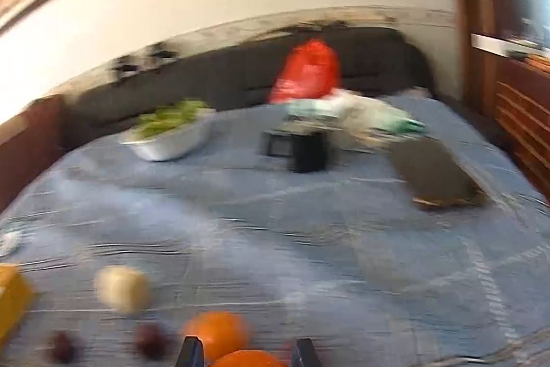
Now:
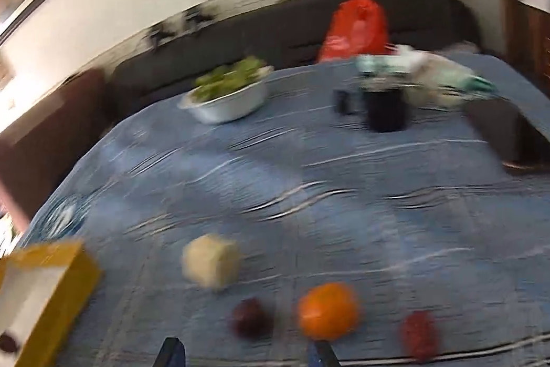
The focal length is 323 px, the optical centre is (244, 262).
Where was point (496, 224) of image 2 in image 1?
[396, 258]
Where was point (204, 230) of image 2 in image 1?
[124, 260]
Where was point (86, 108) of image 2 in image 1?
[47, 134]
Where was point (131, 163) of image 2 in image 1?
[73, 194]
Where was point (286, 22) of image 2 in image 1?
[244, 63]
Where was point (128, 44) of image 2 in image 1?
[94, 74]
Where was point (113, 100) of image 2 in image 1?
[72, 129]
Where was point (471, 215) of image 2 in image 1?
[371, 250]
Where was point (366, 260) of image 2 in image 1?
[261, 292]
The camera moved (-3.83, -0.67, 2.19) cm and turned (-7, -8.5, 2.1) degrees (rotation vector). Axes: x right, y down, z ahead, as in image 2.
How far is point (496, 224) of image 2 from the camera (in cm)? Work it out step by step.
Match in image 1: (396, 258)
Lens distortion: too large to triangulate
Estimated depth ~ 18.3 cm
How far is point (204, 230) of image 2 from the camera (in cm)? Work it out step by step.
Match in image 1: (124, 260)
Lens distortion: too large to triangulate
Estimated depth ~ 30.3 cm
